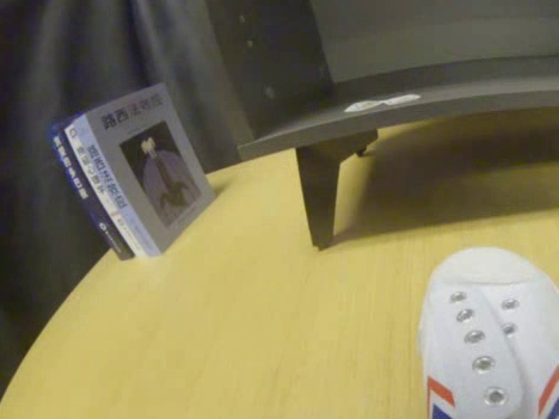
Which one is closer to the lens, the desk near x=207, y=380 or the shoe cabinet near x=434, y=34, in this image?
The desk.
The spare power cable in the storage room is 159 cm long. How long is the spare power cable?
159 cm
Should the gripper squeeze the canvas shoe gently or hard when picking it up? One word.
Gently
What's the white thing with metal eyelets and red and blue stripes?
A sneaker
What's the distance to the point at x=300, y=208 from the camera position?
489 mm.
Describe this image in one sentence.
A white sneaker, a dark rack on short legs and a few upright books sit on a light wooden surface in front of a dark curtain.
